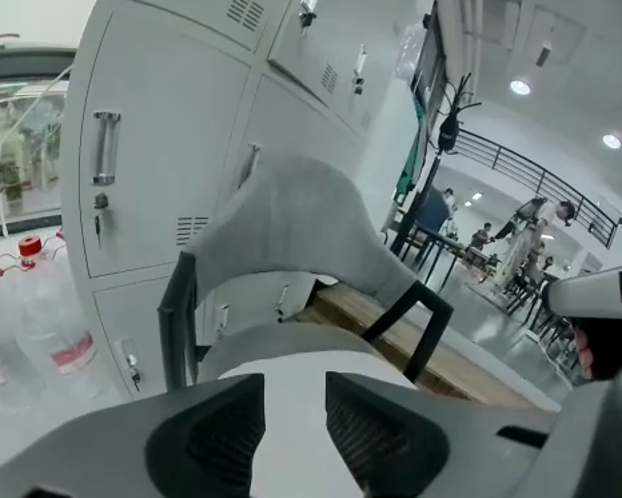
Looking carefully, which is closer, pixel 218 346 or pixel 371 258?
pixel 218 346

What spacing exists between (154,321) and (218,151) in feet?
1.349

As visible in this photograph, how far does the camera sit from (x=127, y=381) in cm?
34.5

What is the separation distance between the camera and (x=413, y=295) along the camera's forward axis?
0.452 metres

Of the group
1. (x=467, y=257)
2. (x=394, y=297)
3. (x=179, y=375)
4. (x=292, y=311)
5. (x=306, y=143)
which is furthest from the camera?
(x=467, y=257)

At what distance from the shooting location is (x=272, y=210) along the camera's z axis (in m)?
0.428

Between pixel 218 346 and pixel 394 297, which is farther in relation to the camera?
pixel 394 297

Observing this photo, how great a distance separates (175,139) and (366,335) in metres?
0.639

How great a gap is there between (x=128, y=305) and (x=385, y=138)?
3.420ft

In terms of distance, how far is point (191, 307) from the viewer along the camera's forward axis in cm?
26.3

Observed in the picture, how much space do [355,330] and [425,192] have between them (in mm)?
1344

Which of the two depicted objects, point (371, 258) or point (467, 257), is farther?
point (467, 257)

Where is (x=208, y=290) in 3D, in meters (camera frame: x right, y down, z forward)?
(-0.176, 0.068, 0.316)

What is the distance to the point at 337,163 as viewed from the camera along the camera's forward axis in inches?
28.12

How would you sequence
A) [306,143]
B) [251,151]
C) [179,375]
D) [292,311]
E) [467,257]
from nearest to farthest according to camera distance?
[179,375], [251,151], [306,143], [292,311], [467,257]

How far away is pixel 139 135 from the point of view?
0.237 metres

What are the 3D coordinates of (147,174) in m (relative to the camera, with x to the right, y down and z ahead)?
(-0.269, -0.135, 0.274)

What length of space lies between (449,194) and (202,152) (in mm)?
6463

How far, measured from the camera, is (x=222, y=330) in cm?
61.1

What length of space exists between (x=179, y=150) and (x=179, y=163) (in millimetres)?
24

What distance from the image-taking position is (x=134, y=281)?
0.315 metres

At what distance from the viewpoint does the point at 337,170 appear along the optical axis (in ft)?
1.649

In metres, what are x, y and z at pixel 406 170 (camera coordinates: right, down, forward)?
(0.787, -0.663, 1.584)
